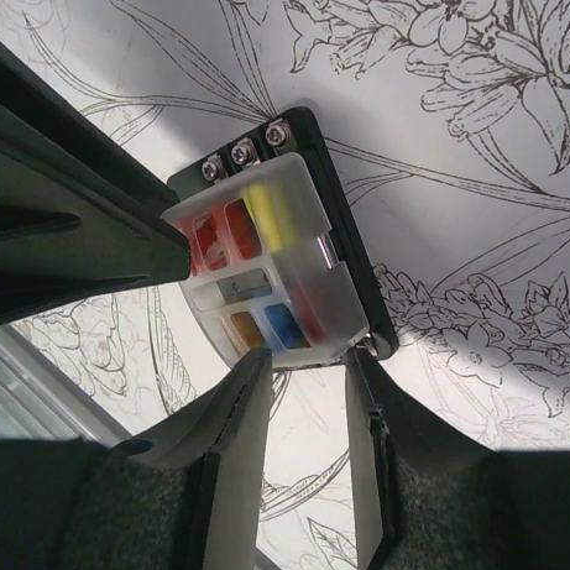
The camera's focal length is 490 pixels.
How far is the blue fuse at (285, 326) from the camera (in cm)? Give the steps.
True span ≈ 1.4 cm
Edges: (273, 305), (297, 347)
Span in the image = √((297 - 273)² + (347 - 305)²) = 48 px
Distance = focal length × true span / span in the image = 490 × 1.4 / 48 = 14.3 cm
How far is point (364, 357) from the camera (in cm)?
12.9
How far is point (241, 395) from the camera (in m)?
0.100
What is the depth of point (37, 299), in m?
0.126
